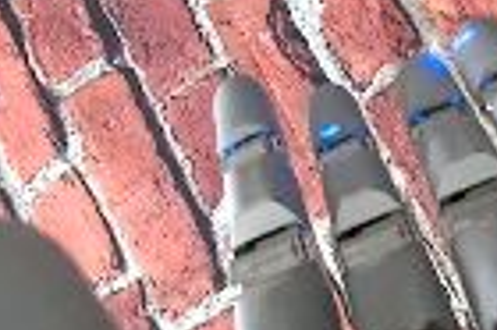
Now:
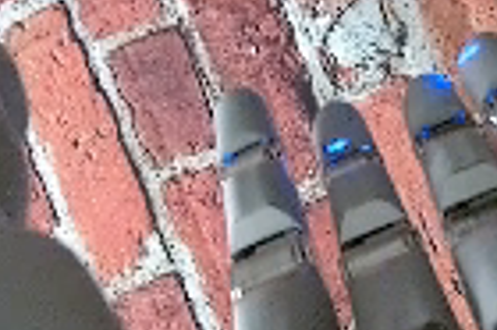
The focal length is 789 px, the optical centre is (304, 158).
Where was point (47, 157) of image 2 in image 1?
out of view
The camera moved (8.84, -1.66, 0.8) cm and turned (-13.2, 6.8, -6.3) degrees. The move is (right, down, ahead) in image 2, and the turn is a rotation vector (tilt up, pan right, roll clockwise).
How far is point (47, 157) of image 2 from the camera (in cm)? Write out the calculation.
In image 1: out of view, so can't triangulate
Depth ≈ 56.1 cm
